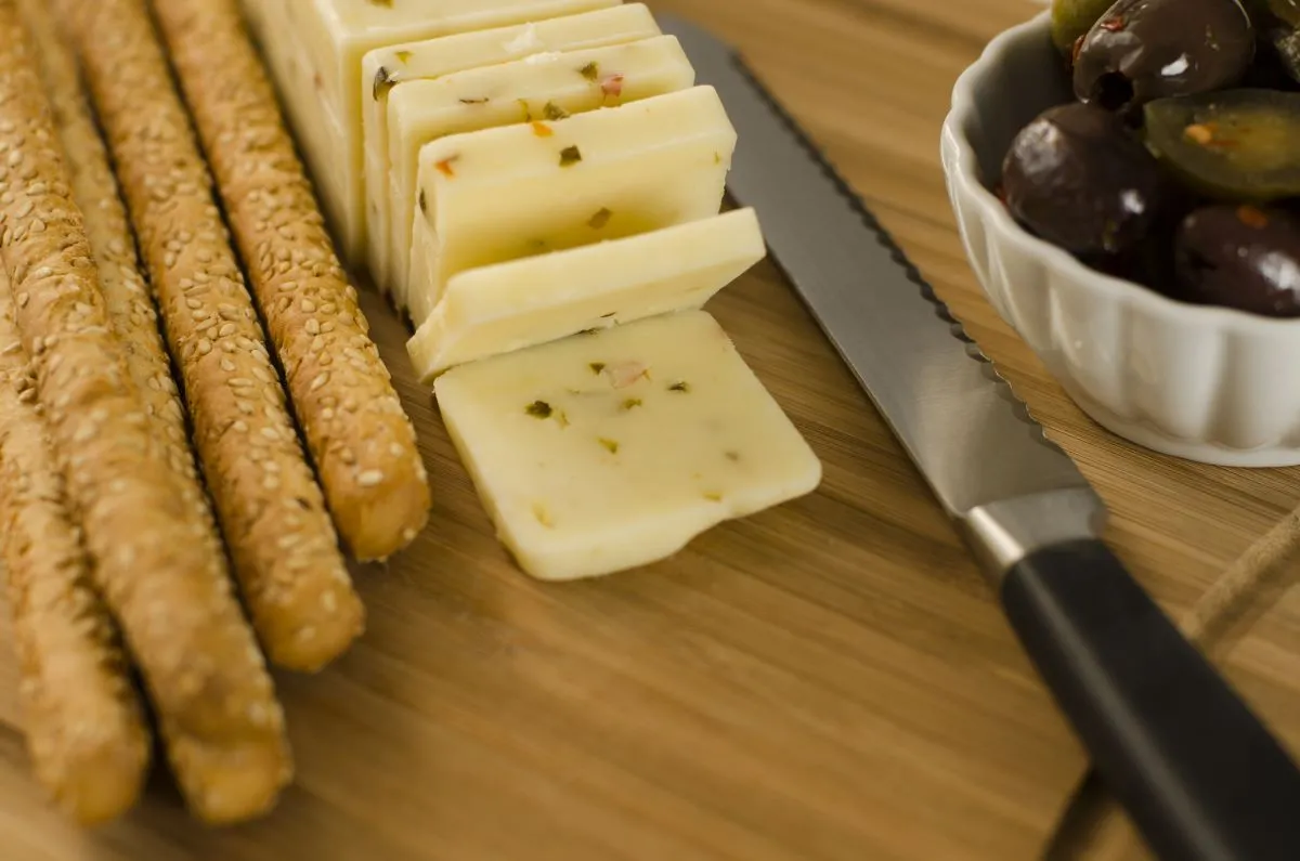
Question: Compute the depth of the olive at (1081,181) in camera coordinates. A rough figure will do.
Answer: Around 11 in.

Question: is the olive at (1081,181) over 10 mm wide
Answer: Yes.

